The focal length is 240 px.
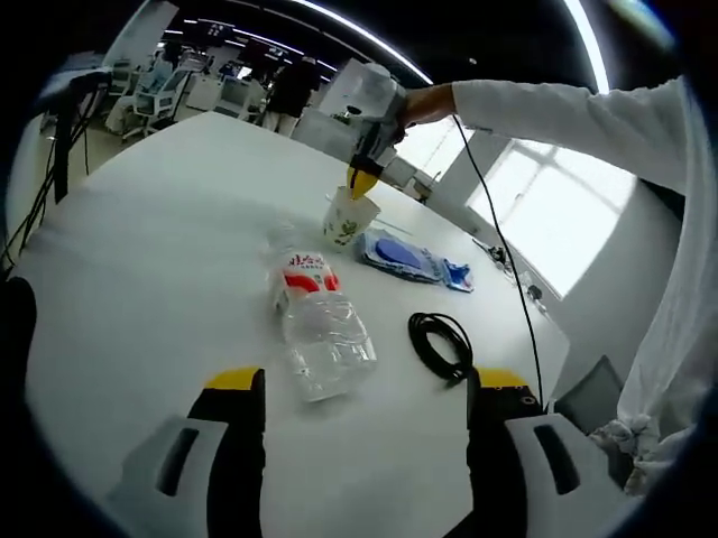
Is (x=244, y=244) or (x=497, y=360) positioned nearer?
(x=244, y=244)

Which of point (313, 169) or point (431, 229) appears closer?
point (313, 169)

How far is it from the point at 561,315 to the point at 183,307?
2.590m

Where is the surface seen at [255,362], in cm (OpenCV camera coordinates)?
(-8.1, 7.0, 15.0)

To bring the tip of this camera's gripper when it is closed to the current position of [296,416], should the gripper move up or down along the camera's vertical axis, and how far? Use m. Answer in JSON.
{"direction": "down", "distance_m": 0.053}

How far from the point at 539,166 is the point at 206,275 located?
10.418ft

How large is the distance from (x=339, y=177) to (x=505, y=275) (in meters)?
1.189

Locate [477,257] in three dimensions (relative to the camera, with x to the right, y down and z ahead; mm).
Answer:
(553, -50, 1088)

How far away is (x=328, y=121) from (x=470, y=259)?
51.55 inches

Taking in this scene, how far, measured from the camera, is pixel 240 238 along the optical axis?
0.800 feet

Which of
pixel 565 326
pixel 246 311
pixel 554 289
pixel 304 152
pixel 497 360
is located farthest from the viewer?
pixel 554 289

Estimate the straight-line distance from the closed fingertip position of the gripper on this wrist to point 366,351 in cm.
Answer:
4.5

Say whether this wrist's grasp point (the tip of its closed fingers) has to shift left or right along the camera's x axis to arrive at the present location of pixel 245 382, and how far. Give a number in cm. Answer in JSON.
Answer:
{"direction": "left", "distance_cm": 5.1}

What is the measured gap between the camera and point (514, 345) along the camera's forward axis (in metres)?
0.470

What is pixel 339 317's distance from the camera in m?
0.167

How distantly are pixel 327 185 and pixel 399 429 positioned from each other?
55.9 centimetres

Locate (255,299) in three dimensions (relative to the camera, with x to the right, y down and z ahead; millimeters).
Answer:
(-100, 29, 194)

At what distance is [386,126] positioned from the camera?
0.966 ft

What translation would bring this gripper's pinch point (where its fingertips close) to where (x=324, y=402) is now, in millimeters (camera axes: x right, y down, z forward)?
(-29, 52, 31)

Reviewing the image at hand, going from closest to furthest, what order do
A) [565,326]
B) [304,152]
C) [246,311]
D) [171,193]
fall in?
[246,311], [171,193], [304,152], [565,326]

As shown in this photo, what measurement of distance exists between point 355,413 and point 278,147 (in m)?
0.752

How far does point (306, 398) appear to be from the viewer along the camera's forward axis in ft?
0.487

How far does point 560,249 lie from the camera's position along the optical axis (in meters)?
1.836

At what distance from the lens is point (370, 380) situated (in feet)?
0.645

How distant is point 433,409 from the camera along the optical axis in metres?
0.203

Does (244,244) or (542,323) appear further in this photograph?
(542,323)

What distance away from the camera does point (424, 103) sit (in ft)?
0.872
